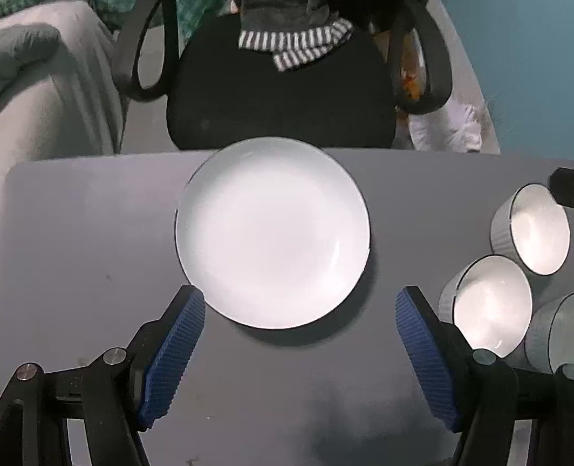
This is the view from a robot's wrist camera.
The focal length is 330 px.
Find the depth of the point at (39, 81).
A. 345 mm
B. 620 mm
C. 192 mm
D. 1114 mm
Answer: B. 620 mm
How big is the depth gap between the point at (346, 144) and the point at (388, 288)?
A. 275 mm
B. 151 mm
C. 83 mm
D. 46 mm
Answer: A. 275 mm
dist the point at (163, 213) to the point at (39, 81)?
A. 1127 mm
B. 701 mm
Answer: B. 701 mm
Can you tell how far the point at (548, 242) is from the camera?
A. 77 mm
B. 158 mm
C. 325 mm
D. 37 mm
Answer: C. 325 mm
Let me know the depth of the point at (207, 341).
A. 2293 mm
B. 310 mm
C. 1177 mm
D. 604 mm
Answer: B. 310 mm
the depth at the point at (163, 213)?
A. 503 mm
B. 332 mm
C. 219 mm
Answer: B. 332 mm
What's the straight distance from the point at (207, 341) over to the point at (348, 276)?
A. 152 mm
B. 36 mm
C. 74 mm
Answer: A. 152 mm
